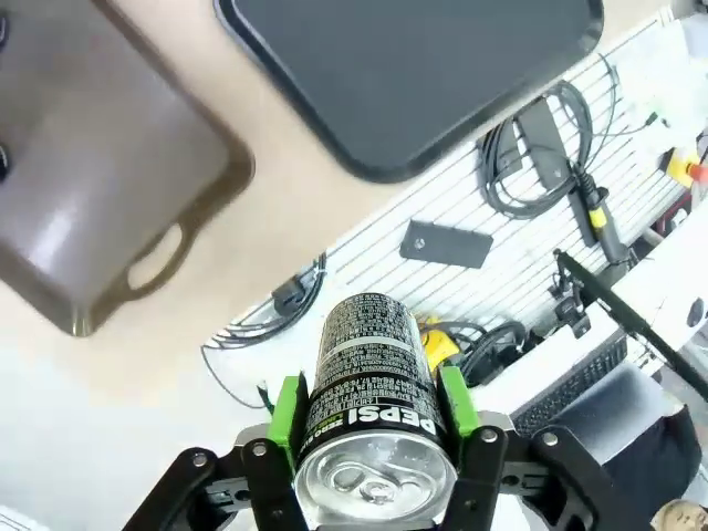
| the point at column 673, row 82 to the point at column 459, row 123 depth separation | 16.8 centimeters |
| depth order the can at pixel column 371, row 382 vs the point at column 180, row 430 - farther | the point at column 180, row 430 |
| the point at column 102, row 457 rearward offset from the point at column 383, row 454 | 46.7 centimeters |
